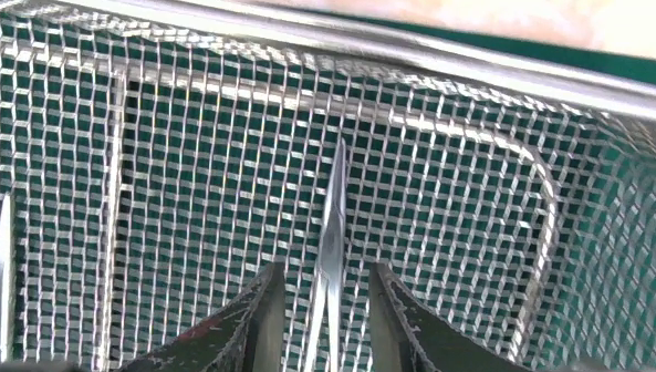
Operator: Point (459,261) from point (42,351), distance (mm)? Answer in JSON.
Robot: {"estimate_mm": 158}
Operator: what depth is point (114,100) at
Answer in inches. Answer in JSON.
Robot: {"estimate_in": 6.3}
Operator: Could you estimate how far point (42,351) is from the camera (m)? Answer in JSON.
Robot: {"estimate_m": 0.179}
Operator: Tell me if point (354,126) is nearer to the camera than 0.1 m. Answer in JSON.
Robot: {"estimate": false}
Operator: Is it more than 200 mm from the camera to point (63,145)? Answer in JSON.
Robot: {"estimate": false}
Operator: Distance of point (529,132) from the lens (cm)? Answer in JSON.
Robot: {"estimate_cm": 15.7}
